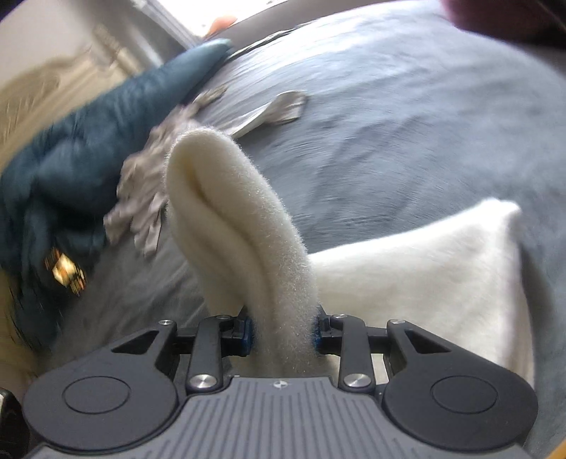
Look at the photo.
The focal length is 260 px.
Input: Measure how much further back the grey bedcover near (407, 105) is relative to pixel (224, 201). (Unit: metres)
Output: 0.301 m
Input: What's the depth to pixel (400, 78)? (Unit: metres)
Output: 0.457 m
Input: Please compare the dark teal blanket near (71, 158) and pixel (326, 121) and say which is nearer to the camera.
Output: Pixel (326, 121)
